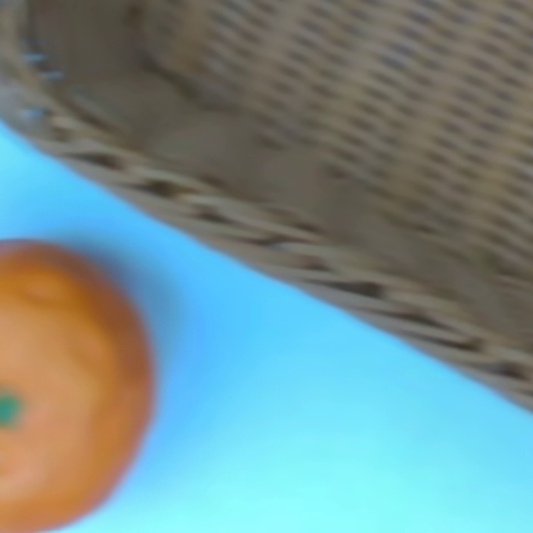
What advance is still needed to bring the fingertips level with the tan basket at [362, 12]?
7.0 in
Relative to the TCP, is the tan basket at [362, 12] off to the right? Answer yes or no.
Yes
